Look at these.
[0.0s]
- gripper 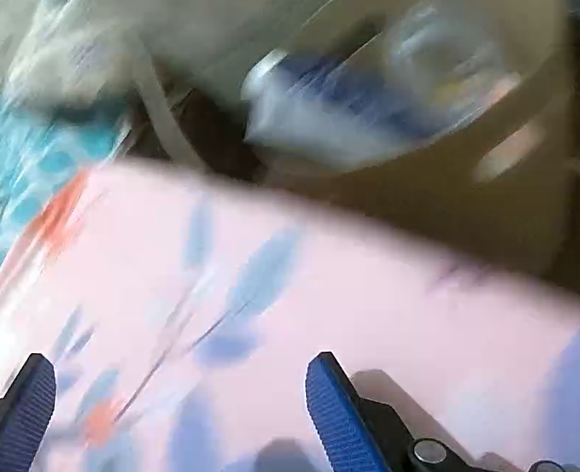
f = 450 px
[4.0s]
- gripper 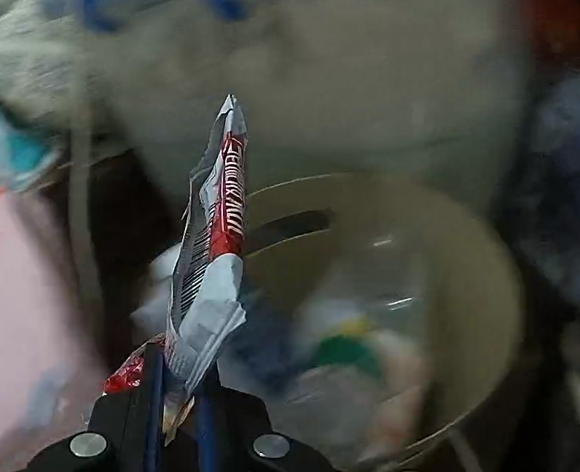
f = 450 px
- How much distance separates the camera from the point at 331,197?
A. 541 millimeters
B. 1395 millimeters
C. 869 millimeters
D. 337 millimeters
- D
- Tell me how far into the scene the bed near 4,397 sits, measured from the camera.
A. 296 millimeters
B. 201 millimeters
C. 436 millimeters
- B
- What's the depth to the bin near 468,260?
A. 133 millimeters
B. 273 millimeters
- B
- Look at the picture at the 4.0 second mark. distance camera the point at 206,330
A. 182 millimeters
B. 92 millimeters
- B
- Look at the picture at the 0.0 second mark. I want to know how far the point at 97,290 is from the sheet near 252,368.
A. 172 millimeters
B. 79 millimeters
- A
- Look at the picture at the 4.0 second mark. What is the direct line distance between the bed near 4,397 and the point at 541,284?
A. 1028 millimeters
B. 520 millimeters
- B
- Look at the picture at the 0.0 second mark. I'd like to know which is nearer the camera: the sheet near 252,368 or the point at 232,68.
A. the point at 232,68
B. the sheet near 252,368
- B
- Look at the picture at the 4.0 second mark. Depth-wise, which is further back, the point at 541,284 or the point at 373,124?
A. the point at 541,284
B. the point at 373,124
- A
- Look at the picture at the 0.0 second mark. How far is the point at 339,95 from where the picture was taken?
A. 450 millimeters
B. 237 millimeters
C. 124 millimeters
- B
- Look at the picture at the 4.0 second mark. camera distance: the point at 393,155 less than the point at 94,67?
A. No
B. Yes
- B
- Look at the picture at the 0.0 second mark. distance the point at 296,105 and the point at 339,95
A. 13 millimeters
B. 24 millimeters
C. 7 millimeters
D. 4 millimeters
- B
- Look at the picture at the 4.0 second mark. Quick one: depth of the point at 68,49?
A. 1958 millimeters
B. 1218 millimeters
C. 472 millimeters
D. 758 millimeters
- C
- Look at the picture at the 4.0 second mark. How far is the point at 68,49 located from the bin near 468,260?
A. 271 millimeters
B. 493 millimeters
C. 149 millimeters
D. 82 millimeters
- B
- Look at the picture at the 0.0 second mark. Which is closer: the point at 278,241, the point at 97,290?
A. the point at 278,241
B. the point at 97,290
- A
